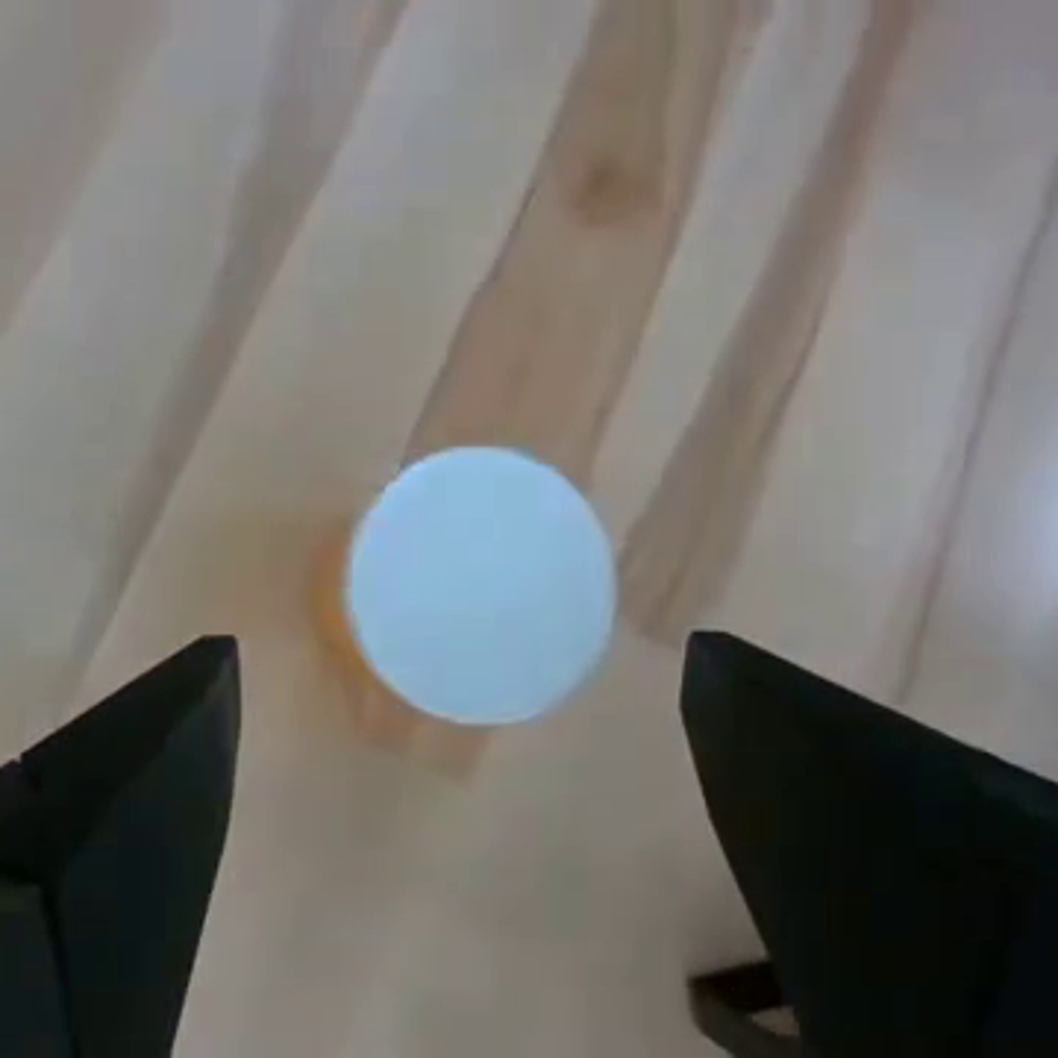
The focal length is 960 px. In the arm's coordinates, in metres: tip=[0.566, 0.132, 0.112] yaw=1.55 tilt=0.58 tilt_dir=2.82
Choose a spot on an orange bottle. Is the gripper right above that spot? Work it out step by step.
Orange bottle: pixel (483, 589)
Where the gripper would land: (416, 690)
Gap right in the picture ≈ 0.011 m
Gap up in the picture ≈ 0.015 m
Picture right, in the arm's axes = (cos(yaw), sin(yaw)) = (cos(1.55), sin(1.55)) = (0.021, 1.000)
Picture up, in the arm's axes = (-sin(yaw), cos(yaw)) = (-1.000, 0.021)
Move = gap right × picture right + gap up × picture up = 0.011 × (0.021, 1.000) + 0.015 × (-1.000, 0.021) = (-0.015, 0.011) m
Goal = tip + move = (0.566, 0.132) + (-0.015, 0.011) = (0.551, 0.143) m
Distance to move = √((-0.015)² + 0.011²) = 0.019 m
Lined up (within 0.02 m)? 0.019 < 0.02, so yes
